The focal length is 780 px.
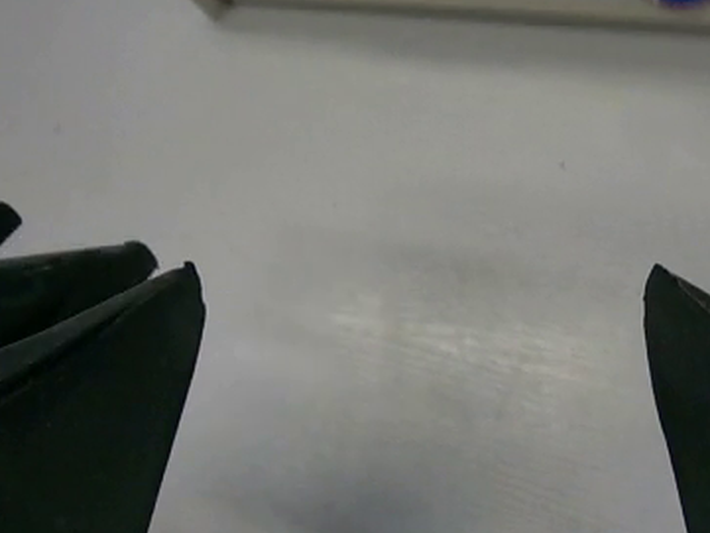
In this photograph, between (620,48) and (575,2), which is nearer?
(575,2)

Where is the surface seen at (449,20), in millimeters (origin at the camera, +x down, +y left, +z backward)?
(-163, -62, -499)

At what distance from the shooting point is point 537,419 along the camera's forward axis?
39.9 centimetres

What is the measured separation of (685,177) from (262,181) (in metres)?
0.272

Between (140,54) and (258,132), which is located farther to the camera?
(140,54)

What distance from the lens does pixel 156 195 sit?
0.569 m

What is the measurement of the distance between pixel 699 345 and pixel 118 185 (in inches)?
20.93

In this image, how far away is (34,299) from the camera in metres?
0.265

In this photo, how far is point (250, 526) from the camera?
1.504ft

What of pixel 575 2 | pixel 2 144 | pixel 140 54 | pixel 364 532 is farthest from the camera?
pixel 2 144

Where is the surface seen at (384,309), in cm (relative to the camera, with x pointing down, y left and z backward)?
(2.5, -1.8, -45.8)

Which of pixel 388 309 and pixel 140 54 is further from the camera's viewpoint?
pixel 140 54

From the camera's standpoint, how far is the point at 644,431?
1.226ft

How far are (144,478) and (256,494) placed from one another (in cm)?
34.4

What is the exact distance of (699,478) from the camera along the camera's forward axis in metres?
0.114

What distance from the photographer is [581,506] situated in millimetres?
378

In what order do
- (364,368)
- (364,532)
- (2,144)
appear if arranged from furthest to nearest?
(2,144) → (364,368) → (364,532)

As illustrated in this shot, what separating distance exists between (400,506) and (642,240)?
19.0 cm

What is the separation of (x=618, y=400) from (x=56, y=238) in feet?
1.391

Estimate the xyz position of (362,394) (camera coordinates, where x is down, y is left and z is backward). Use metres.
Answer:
(0.071, -0.005, -0.449)

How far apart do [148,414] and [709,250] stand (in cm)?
33.1

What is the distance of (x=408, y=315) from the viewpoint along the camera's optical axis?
0.451m

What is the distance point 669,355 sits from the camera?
128 millimetres
